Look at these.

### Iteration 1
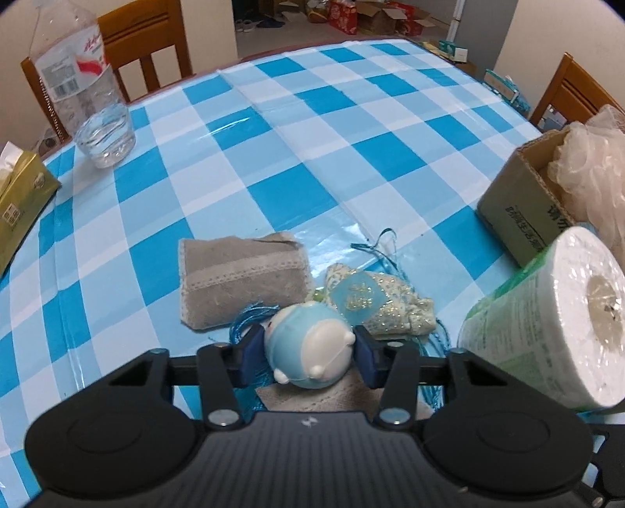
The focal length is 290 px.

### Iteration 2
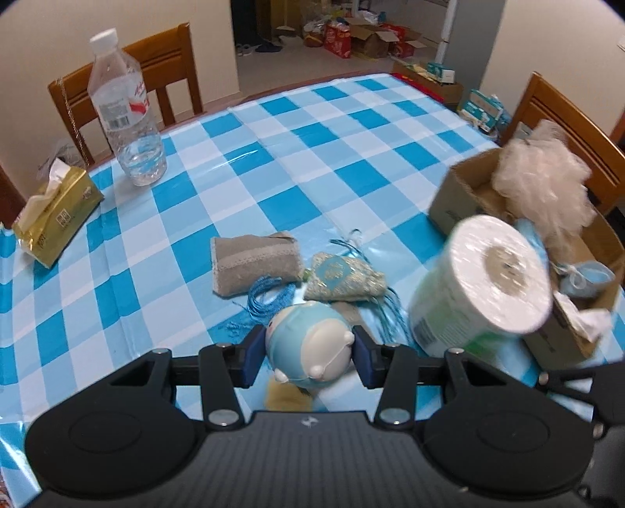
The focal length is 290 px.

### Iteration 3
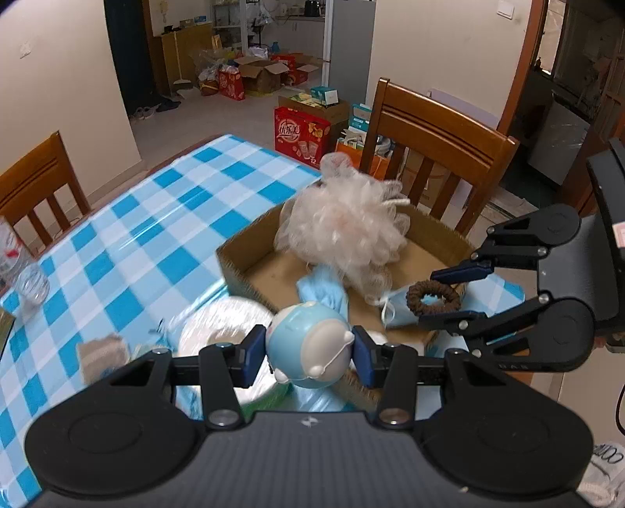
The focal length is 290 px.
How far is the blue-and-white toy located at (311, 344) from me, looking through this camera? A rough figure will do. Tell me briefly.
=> The blue-and-white toy located at (311, 344) sits about 12 cm away.
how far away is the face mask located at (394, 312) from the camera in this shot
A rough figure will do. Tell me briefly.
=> About 32 cm.
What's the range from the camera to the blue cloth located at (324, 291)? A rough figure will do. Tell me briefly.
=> 34 cm, roughly.
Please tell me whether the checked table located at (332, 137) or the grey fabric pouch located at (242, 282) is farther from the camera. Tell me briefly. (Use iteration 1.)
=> The checked table is more distant.
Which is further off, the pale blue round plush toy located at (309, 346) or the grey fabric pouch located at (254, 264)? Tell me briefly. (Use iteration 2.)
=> The farther one is the grey fabric pouch.
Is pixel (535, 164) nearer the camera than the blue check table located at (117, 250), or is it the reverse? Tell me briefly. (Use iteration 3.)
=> The blue check table located at (117, 250).
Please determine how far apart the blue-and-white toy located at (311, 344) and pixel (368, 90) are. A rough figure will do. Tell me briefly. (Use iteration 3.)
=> 194 cm
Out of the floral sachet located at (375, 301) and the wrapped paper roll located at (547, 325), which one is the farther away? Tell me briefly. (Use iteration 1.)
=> The more distant is the floral sachet.
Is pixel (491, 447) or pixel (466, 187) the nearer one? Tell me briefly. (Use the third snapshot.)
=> That's pixel (491, 447).
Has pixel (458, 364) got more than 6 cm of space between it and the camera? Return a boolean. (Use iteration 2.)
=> True
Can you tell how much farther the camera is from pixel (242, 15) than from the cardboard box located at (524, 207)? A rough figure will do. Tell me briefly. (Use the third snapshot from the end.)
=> Roughly 219 cm farther from the camera.
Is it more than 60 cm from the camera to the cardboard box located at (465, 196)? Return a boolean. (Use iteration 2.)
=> False
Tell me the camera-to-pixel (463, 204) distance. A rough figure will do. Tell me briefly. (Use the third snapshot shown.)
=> Roughly 168 cm.
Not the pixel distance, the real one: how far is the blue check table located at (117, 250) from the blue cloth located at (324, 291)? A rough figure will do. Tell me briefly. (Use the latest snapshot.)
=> Somewhere around 37 cm.
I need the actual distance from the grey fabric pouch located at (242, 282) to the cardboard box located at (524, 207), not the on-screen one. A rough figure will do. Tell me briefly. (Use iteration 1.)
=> I'd say 22 cm.
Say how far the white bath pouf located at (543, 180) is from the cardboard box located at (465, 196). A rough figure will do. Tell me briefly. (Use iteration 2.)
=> Straight line: 11 cm.
